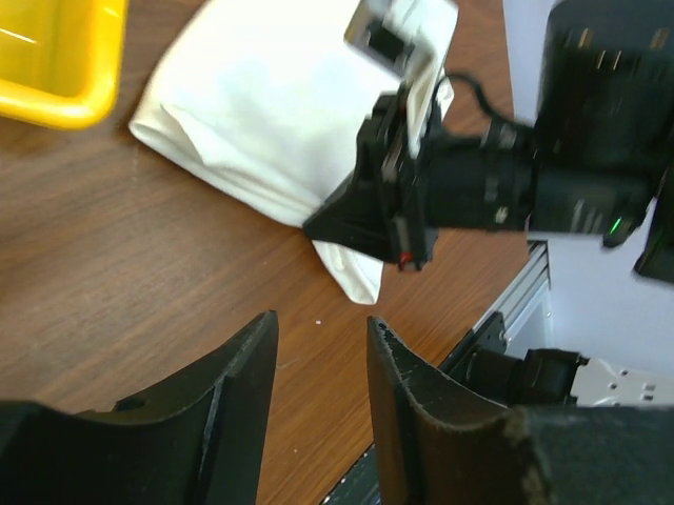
Prompt: In image terms, is the yellow tray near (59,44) left of the end effector?
Response: yes

Prompt: side-to-side offset of the white napkin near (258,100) from fingertips
Answer in a sentence.
Response: That's 5.1 cm to the left.

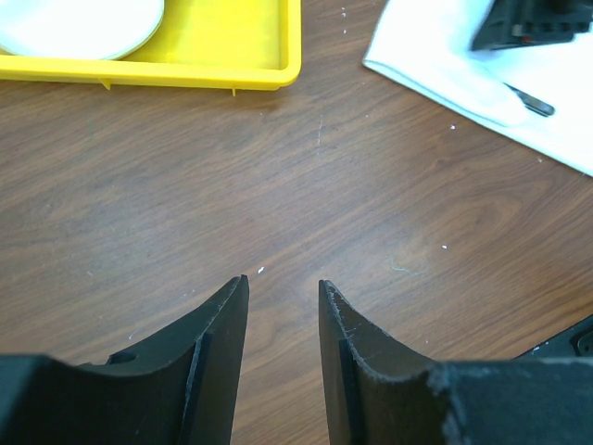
Prompt: In image terms, is the white napkin near (419,48) left of the end effector?
Response: no

Prompt: side-to-side offset of the tray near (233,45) from fingertips
Answer in a sentence.
Response: That's 6.3 cm to the left.

